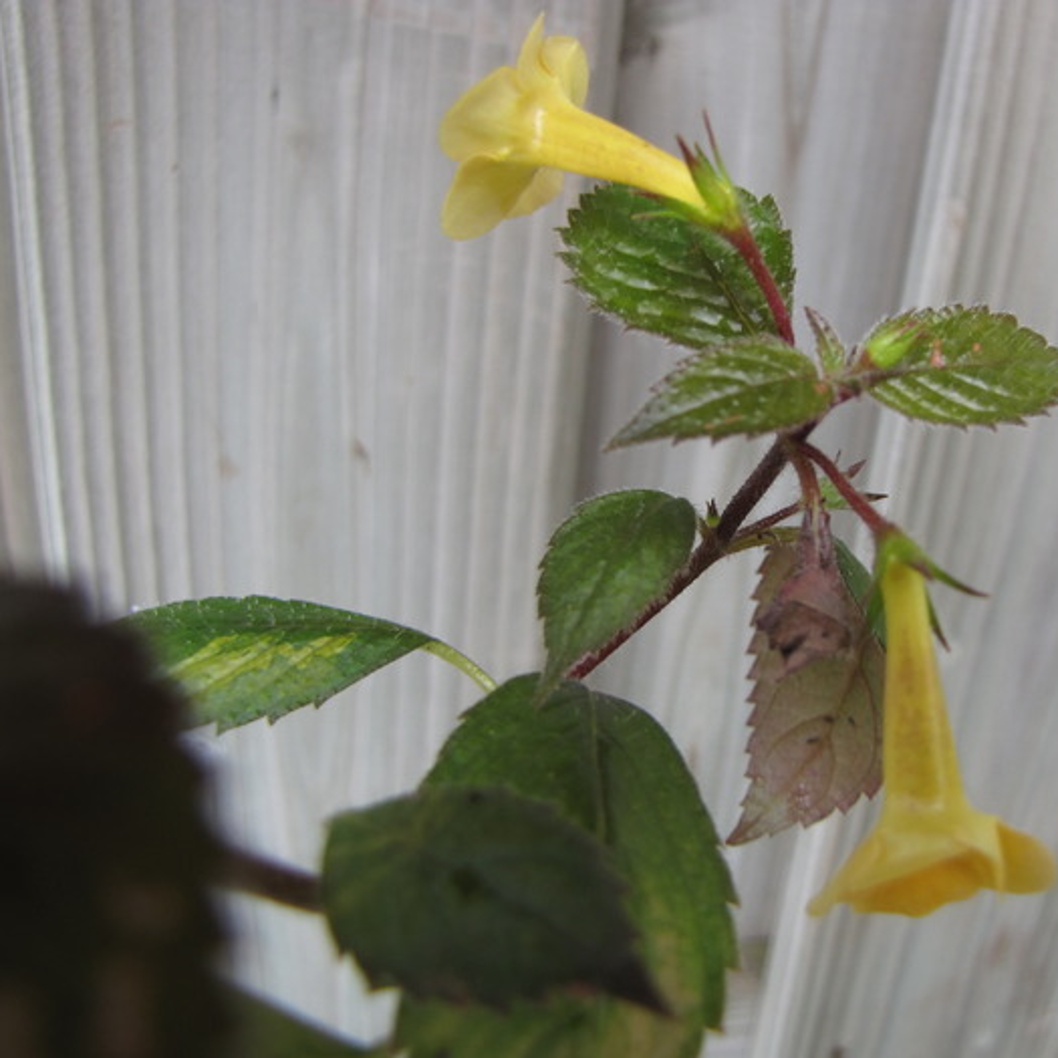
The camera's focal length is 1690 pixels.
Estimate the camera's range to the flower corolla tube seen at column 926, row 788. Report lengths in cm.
14.1 centimetres
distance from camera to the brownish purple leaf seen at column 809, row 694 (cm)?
14.3 centimetres
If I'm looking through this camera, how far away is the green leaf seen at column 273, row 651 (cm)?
16.4 centimetres
